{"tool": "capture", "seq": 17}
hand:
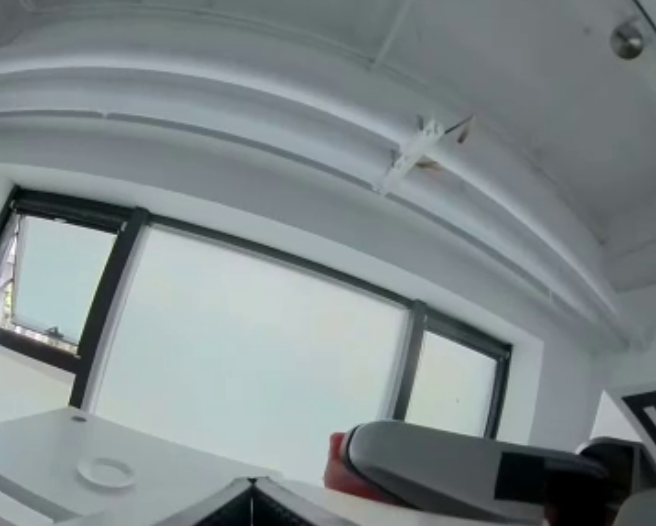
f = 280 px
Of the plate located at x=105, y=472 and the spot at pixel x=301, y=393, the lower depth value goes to the plate located at x=105, y=472.
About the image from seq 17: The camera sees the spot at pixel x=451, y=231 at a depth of 1.40 m.
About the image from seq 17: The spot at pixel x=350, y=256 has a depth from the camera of 1.37 m.
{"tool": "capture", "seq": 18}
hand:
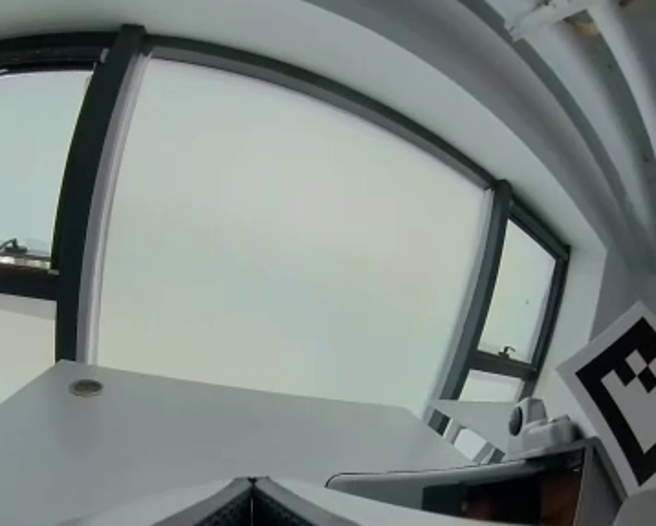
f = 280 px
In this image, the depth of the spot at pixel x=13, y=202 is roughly 0.65 m.
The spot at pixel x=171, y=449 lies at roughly 0.27 m from the camera.
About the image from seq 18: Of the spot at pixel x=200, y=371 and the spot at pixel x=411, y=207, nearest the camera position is the spot at pixel x=200, y=371.
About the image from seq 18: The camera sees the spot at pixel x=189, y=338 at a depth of 0.81 m.
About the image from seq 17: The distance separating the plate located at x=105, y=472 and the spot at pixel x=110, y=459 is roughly 0.06 m.
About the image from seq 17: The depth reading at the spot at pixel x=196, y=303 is 1.28 m.
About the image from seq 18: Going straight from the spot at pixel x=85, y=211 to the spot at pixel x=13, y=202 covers 0.49 m.
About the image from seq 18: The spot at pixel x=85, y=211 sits 0.61 m from the camera.
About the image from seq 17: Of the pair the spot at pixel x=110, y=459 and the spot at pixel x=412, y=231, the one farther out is the spot at pixel x=412, y=231.
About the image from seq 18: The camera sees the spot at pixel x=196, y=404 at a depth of 0.41 m.
